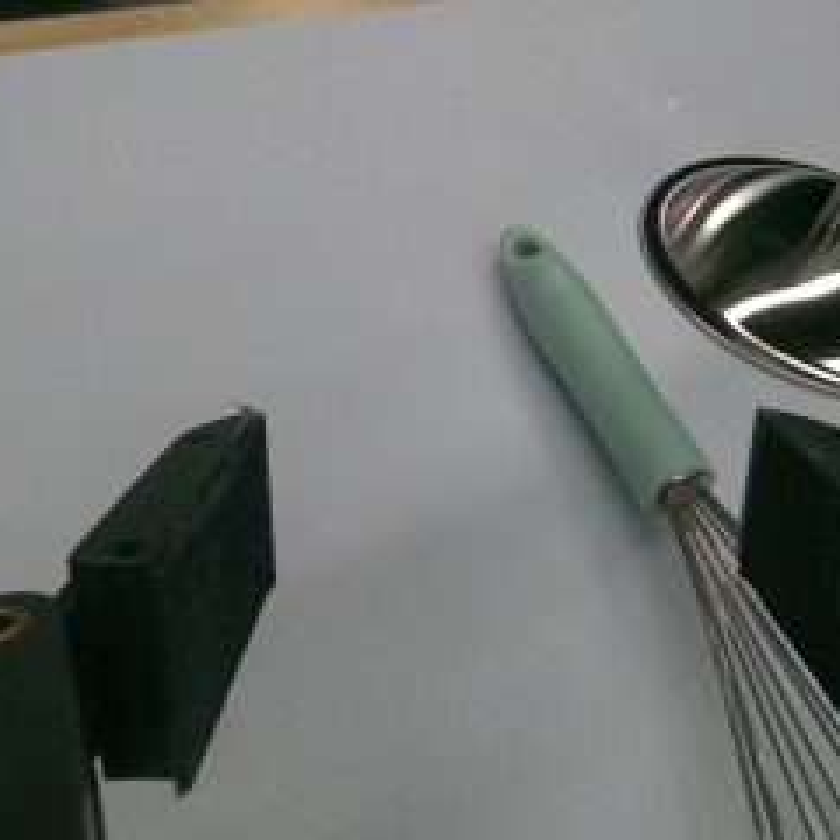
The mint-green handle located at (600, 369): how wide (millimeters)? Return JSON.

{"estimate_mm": 24}

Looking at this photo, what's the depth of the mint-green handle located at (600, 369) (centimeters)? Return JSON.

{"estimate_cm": 22.8}

